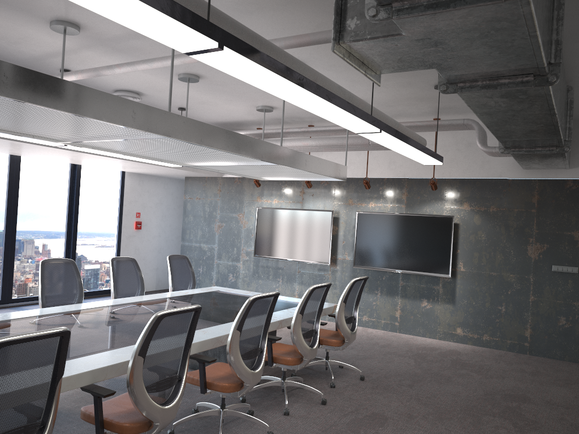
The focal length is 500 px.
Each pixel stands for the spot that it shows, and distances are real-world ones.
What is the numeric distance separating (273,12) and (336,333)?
139 inches

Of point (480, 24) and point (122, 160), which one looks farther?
point (122, 160)

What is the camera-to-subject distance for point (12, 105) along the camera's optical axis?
3043 mm

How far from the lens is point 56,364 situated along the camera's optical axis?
7.94ft

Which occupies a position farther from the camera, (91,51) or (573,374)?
(573,374)

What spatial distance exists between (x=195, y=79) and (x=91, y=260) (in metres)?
5.40

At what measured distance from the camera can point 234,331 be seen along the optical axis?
3709 millimetres

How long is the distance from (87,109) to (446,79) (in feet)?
7.51

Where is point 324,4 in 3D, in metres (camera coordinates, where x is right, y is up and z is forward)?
(0.26, 1.59, 3.76)

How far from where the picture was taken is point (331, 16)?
3.95 meters

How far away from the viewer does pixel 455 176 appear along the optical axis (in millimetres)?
7817

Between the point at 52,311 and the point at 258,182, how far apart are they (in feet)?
15.8

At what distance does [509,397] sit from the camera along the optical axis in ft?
17.3

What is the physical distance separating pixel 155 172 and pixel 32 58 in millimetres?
4458

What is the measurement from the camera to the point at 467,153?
25.4 ft

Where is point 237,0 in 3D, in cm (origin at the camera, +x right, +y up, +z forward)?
(-39, 163, 378)

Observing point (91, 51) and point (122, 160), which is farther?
point (122, 160)

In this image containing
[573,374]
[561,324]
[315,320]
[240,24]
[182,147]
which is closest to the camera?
[240,24]

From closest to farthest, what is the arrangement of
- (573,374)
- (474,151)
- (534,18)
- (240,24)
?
(534,18) → (240,24) → (573,374) → (474,151)

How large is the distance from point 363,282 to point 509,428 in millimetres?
1991

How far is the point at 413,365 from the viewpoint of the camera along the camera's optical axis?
628cm

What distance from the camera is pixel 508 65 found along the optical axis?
2.88m

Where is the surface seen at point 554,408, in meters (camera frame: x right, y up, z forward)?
(2.65, -1.92, 5.01)
